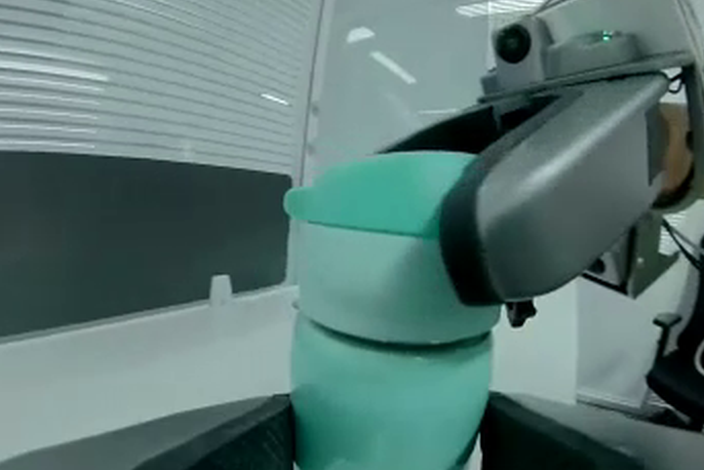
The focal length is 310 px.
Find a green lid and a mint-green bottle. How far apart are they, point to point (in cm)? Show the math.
Green lid: at (386, 191), depth ~ 6.3 cm
Mint-green bottle: at (393, 360), depth ~ 6.5 cm
Difference in the image plane ~ 3.6 cm
Depth difference = 6.5 - 6.3 = 0.2 cm
Straight-line distance = sqrt(difference in the image plane**2 + depth difference**2) = sqrt(3.6**2 + 0.2**2) = 3.6 cm
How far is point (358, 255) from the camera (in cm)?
6.5
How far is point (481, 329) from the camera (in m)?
0.07
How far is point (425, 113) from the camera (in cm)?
114.3
